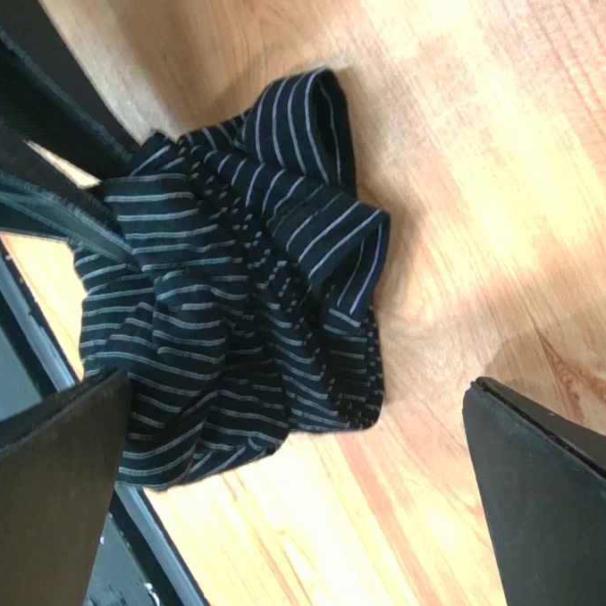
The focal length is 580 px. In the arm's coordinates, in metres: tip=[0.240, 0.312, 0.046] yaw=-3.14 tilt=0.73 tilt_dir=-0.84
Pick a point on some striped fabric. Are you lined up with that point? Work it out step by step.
Striped fabric: pixel (234, 318)
Going straight down, the gripper lands at: (316, 369)
Error right in the image ≈ -0.019 m
Error up in the image ≈ 0.015 m
Image right, in the arm's axes = (cos(yaw), sin(yaw)) = (cos(-3.14), sin(-3.14)) = (-1.000, -0.002)
Image up, in the arm's axes = (-sin(yaw), cos(yaw)) = (0.002, -1.000)
Move = error right × image right + error up × image up = -0.019 × (-1.000, -0.002) + 0.015 × (0.002, -1.000) = (0.019, -0.015) m
New position = tip + move = (0.240, 0.312) + (0.019, -0.015) = (0.259, 0.297) m
Distance to move = √(0.019² + (-0.015)²) = 0.024 m
Lined up (within 0.02 m)? 0.024 ≥ 0.02, so no
